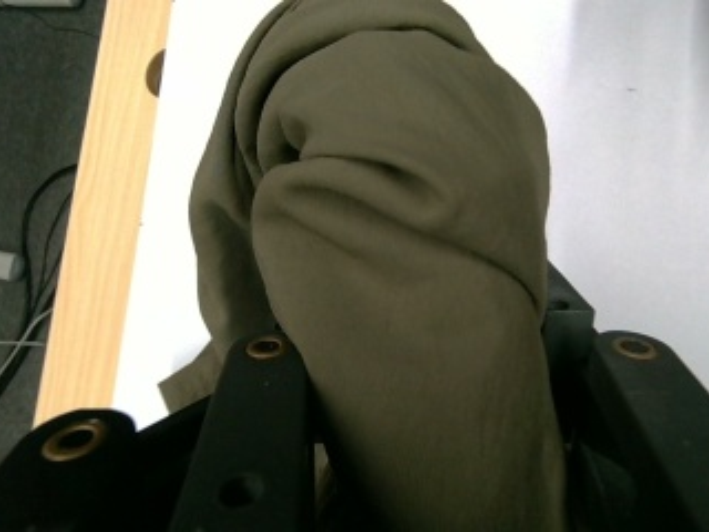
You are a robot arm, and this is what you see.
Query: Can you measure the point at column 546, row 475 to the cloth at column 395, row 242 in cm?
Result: Approximately 4.3 cm.
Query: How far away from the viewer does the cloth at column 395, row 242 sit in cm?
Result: Somewhere near 7.7 cm.
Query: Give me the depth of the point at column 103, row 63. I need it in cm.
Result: Approximately 48.2 cm.
